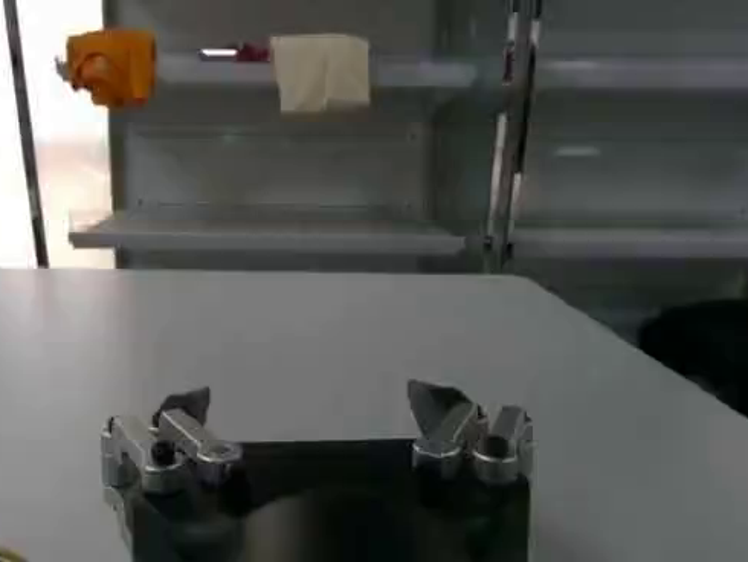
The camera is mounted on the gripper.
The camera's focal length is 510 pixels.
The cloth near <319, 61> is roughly 7.6 inches across.
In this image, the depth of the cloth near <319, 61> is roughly 41.3 inches.
